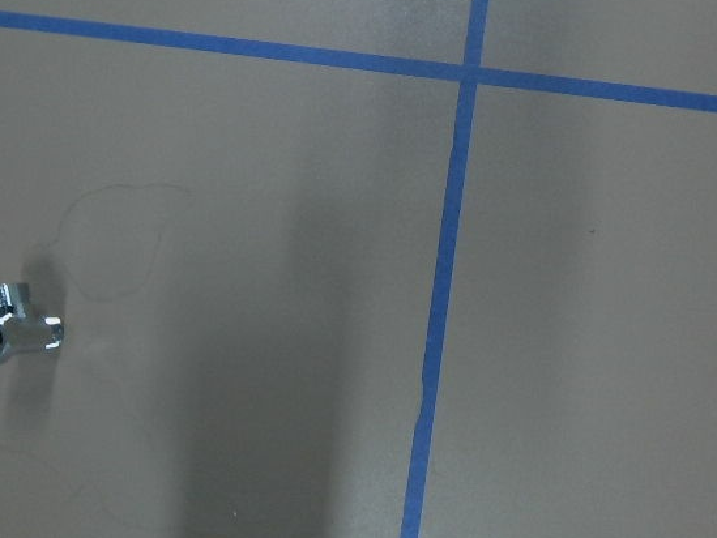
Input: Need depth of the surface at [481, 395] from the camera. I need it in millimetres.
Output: About 345 mm from the camera.
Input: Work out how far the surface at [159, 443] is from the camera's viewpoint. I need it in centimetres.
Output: The depth is 35.4 cm.
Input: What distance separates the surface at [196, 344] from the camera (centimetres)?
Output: Estimated at 35.6 cm.
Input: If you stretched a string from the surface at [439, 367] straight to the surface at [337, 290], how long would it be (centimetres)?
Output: 7.4 cm or so.
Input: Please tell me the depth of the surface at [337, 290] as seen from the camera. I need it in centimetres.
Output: It's about 35.3 cm away.
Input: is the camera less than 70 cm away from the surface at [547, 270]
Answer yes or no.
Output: Yes.
